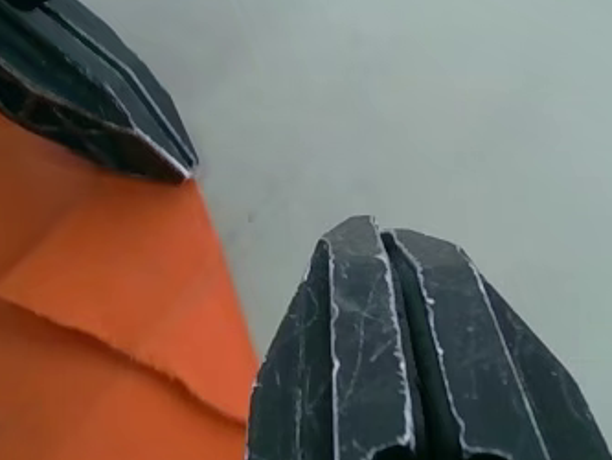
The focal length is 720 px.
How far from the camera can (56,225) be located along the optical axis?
0.163 metres

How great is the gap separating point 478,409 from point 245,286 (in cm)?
9.8

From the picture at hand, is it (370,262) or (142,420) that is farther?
(142,420)

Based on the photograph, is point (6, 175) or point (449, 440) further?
point (6, 175)

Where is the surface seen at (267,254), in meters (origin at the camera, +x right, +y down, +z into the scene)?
(-0.008, 0.005, 0.163)

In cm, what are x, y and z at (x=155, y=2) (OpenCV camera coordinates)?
(-4.5, -6.8, 21.2)

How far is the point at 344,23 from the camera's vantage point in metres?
0.212

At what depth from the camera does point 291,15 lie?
0.212 m

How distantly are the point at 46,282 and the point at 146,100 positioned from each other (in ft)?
0.148

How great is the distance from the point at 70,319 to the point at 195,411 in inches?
1.26

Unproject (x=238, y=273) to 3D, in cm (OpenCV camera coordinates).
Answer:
(-1.5, 0.9, 15.8)

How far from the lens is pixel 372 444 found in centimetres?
5.9

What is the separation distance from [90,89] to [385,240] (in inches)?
3.83

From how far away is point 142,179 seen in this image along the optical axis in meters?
0.176

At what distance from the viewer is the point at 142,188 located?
0.174 m

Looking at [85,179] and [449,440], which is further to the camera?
[85,179]

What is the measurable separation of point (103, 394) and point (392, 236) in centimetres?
7.7

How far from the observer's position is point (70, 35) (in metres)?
0.159

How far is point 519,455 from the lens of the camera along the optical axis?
0.059 m

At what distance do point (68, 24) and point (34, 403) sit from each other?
0.265 feet

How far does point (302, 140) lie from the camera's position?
184 mm
